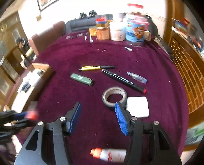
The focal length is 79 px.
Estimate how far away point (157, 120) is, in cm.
13.4
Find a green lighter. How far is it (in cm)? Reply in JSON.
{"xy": [81, 79], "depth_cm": 23.0}
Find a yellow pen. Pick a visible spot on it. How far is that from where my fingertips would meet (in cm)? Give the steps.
Where the fingertips would meet: pixel (98, 104), depth ≈ 12.9 cm
Yellow pen: pixel (95, 68), depth ≈ 25.7 cm
Ahead = object depth - fingertip depth = 25.7 - 12.9 = 12.8 cm
Right of the fingertips ≈ -0.8 cm
Down from the fingertips ≈ -8.6 cm
Total distance = sqrt(ahead^2 + right^2 + down^2) = sqrt(12.8^2 + (-0.8)^2 + (-8.6)^2) = 15.4 cm
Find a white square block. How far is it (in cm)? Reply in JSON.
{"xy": [138, 106], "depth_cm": 14.7}
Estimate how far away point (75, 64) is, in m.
0.295
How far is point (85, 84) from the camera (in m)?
0.229
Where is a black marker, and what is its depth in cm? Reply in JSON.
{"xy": [123, 81], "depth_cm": 20.5}
